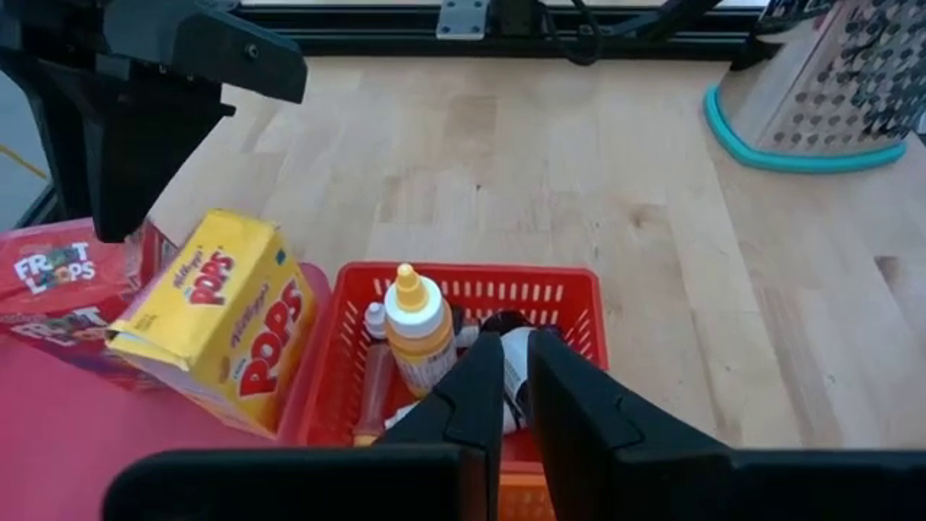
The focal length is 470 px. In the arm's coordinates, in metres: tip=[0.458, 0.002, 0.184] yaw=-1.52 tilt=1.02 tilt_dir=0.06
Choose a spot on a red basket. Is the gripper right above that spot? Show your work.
Red basket: at (463, 275)
Spot straight below the gripper: (492, 509)
Gap right in the picture ≈ -0.015 m
Gap up in the picture ≈ 0.117 m
Picture right, in the arm's axes = (cos(yaw), sin(yaw)) = (cos(-1.52), sin(-1.52)) = (0.051, -0.999)
Picture up, in the arm's axes = (-sin(yaw), cos(yaw)) = (0.999, 0.051)
Move = gap right · picture right + gap up · picture up = -0.015 · (0.051, -0.999) + 0.117 · (0.999, 0.051) = (0.116, 0.021) m
Target = tip + move = (0.458, 0.002) + (0.116, 0.021) = (0.574, 0.023) m
Distance to move = √(0.116² + 0.021²) = 0.118 m
Lined up (within 0.02 m)? 0.118 ≥ 0.02, so no
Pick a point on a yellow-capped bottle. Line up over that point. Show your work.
Yellow-capped bottle: at (417, 326)
Spot straight below the gripper: (492, 509)
Gap right in the picture ≈ -0.035 m
Gap up in the picture ≈ 0.060 m
Picture right, in the arm's axes = (cos(yaw), sin(yaw)) = (cos(-1.52), sin(-1.52)) = (0.051, -0.999)
Picture up, in the arm's axes = (-sin(yaw), cos(yaw)) = (0.999, 0.051)
Move = gap right · picture right + gap up · picture up = -0.035 · (0.051, -0.999) + 0.060 · (0.999, 0.051) = (0.058, 0.038) m
Target = tip + move = (0.458, 0.002) + (0.058, 0.038) = (0.516, 0.040) m
Distance to move = √(0.058² + 0.038²) = 0.069 m
Lined up already (within 0.02 m)? 0.069 ≥ 0.02, so no
